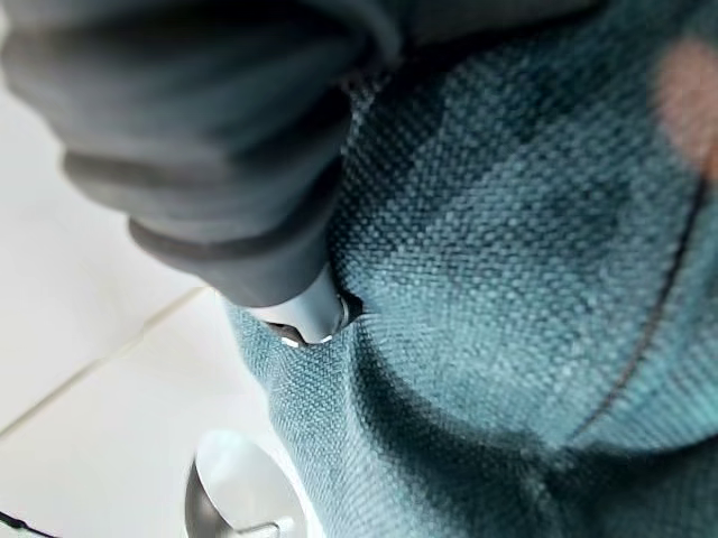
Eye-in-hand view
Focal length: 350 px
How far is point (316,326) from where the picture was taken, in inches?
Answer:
3.7in
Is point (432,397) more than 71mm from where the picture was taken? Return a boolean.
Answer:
True
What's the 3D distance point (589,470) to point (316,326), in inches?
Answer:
3.0in
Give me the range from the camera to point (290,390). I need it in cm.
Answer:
11.6cm
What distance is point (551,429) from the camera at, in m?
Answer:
0.087m
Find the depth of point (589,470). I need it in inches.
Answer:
3.4in
